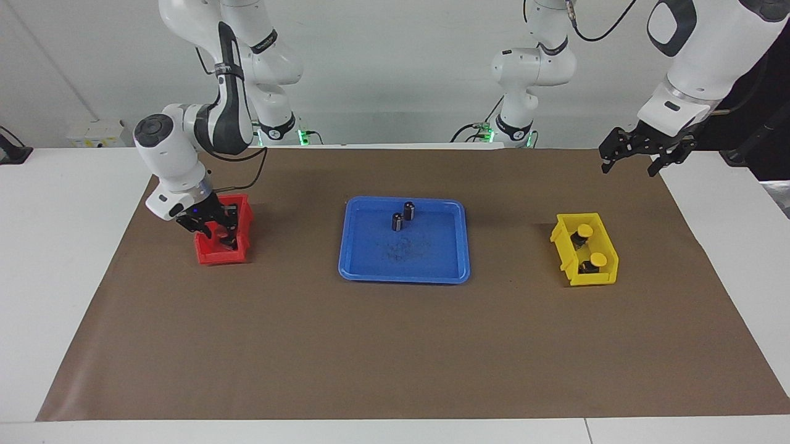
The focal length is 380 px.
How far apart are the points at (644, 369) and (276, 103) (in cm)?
122.8
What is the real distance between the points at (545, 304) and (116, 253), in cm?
111.2
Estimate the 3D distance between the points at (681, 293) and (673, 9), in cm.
71.9
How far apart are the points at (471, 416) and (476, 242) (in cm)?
43.6
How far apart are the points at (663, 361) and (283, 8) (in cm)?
166.6
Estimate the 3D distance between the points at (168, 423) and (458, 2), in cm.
161.7
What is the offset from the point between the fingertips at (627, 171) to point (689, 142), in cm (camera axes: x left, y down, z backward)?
-5.4, -3.9, 9.1
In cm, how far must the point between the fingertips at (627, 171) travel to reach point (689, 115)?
20.9
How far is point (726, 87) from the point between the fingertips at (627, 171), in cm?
23.4
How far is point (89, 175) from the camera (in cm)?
114.6
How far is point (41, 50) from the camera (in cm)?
155.2
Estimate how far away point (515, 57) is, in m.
1.10
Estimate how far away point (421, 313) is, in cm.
91.8
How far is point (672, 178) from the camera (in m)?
1.20
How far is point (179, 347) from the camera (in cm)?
86.2
